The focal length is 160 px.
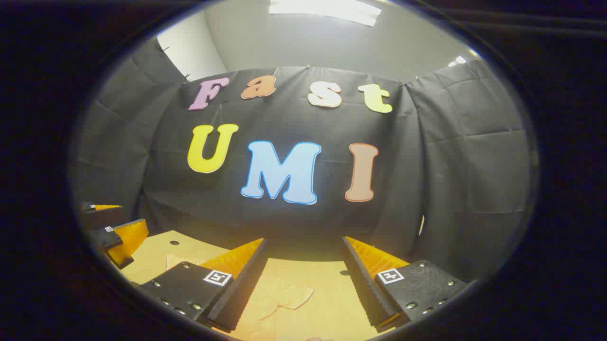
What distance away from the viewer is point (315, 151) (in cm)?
67.9

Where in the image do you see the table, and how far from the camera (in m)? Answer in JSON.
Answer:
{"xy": [322, 284], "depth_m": 0.443}

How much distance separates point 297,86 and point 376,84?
543mm

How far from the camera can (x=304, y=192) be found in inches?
25.55

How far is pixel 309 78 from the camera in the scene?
2.638ft

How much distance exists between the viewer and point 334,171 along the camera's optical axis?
0.667m

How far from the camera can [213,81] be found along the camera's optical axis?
2.633 ft

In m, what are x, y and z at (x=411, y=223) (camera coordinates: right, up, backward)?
(0.548, -0.284, -0.590)

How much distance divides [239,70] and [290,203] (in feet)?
3.939

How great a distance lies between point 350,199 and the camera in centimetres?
65.0

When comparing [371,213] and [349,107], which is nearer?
[371,213]

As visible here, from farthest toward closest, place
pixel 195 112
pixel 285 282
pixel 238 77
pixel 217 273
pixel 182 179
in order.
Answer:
pixel 238 77
pixel 195 112
pixel 182 179
pixel 285 282
pixel 217 273

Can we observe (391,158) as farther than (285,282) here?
Yes

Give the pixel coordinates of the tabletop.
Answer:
[156,251]

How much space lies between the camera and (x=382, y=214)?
25.78 inches

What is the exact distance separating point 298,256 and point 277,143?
0.639 metres

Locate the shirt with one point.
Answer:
(265, 312)

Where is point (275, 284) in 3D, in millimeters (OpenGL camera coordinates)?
(-106, -470, -415)

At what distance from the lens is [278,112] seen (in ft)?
2.420

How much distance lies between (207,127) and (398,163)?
1.065 meters
